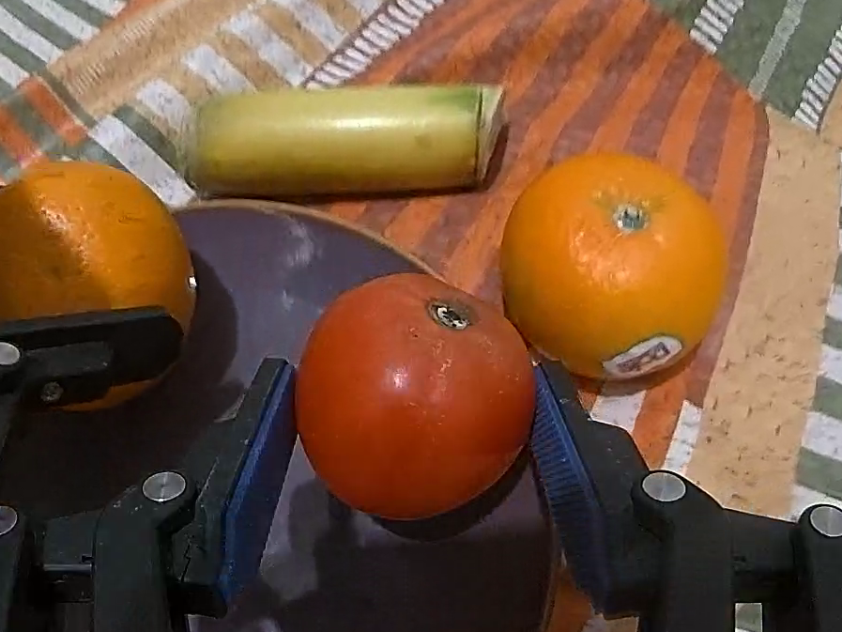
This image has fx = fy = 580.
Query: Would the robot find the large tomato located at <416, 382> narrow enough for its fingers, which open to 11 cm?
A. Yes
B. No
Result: A
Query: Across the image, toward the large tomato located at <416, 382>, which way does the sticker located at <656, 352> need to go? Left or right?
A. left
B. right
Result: A
